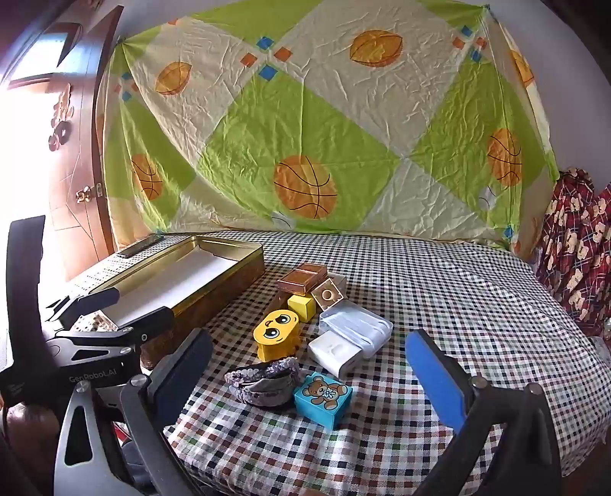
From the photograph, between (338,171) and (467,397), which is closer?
(467,397)

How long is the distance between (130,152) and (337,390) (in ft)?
2.751

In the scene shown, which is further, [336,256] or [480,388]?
[336,256]

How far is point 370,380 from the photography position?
0.680 ft

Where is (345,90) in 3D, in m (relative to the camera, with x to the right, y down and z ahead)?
(0.086, -0.394, 0.428)

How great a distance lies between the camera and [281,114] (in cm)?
47.1

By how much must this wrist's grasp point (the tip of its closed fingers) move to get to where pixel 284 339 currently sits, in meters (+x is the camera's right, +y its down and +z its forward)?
(-0.025, 0.042, 0.099)

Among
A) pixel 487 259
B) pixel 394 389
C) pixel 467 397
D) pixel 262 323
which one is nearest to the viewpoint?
pixel 467 397

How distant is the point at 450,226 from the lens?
51.6 centimetres

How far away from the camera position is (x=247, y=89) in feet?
1.470

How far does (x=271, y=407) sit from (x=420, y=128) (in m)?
0.590

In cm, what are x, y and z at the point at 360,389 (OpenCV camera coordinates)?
(5.0, 12.2, 19.8)

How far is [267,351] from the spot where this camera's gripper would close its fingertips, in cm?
11.8

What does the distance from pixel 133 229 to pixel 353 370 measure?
0.874 m

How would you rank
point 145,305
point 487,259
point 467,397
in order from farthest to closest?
point 487,259
point 145,305
point 467,397

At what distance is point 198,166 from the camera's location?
56.0 cm

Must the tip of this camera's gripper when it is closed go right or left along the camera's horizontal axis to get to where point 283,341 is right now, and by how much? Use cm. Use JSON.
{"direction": "left", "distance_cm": 2.6}

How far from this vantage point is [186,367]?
0.257 feet

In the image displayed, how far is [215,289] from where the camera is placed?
0.305m

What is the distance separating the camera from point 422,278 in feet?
1.286

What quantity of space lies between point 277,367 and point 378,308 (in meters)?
0.181

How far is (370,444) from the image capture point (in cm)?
14.4

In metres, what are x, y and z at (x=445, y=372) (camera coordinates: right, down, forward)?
(0.052, 0.042, 0.071)

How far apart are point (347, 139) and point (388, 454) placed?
0.555m

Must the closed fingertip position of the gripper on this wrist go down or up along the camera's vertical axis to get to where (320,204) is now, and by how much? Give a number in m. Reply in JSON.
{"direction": "up", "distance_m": 0.176}

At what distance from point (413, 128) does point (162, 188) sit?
714 millimetres

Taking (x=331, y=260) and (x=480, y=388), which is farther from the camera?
(x=331, y=260)
